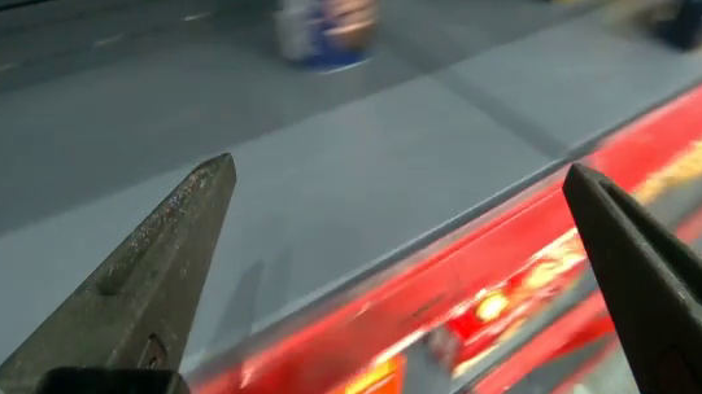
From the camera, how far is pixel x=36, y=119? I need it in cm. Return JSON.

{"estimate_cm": 29.6}

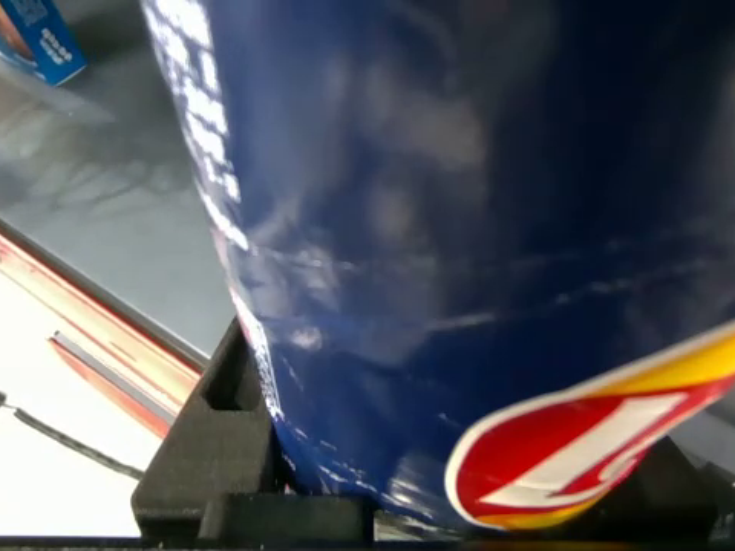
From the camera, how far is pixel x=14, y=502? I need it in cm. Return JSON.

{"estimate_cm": 110.0}

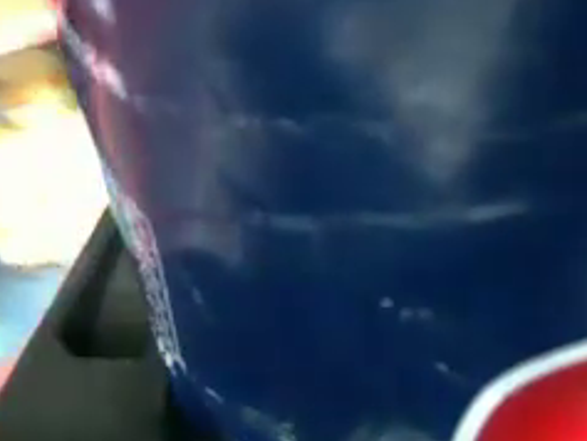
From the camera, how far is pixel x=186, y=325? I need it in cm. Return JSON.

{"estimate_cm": 6.4}

